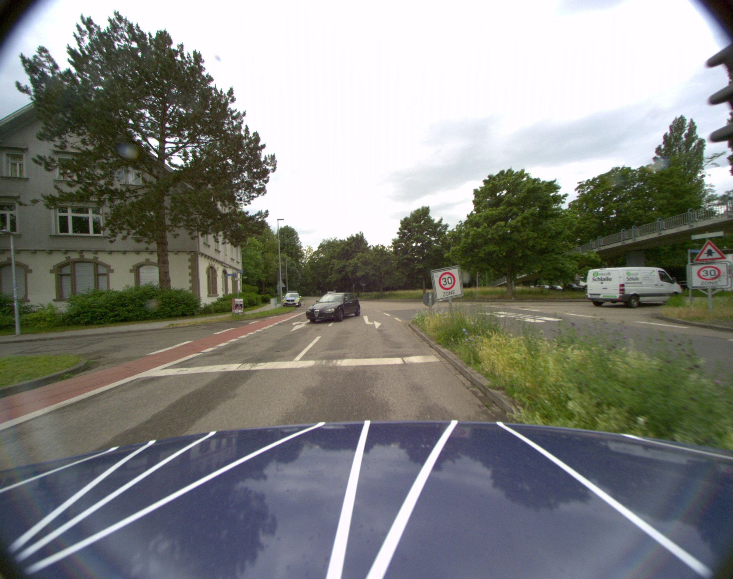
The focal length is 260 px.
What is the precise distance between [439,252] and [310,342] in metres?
25.5

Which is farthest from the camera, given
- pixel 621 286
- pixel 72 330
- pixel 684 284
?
pixel 621 286

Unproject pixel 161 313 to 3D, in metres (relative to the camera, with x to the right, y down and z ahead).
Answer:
(-12.21, 1.23, 15.25)

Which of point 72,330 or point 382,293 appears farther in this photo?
point 382,293

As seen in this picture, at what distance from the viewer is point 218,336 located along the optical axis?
10.7 m

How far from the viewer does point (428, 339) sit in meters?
7.98

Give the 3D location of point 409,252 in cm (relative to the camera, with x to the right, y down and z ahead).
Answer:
(559, -545, 3485)

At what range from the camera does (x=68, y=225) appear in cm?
2111

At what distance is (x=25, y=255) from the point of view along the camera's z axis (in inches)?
648

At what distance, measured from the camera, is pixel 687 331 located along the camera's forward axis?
8.52 m

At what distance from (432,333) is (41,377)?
9.25 meters

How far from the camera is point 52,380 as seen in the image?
5290 millimetres

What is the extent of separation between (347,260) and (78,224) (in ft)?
128

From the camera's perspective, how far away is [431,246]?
3199 centimetres

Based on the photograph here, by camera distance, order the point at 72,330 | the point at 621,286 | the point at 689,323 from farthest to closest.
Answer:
the point at 621,286, the point at 72,330, the point at 689,323

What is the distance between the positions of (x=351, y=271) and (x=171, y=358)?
3681 cm

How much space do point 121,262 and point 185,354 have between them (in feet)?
52.8

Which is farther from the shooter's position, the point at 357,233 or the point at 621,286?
the point at 357,233

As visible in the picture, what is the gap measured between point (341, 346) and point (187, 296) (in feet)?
46.4

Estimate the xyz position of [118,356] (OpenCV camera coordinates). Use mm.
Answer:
(-7628, 1958, 7880)

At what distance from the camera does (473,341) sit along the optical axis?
661cm

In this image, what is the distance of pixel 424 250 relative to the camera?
3408 centimetres

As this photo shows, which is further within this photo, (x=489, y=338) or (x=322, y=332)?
(x=322, y=332)
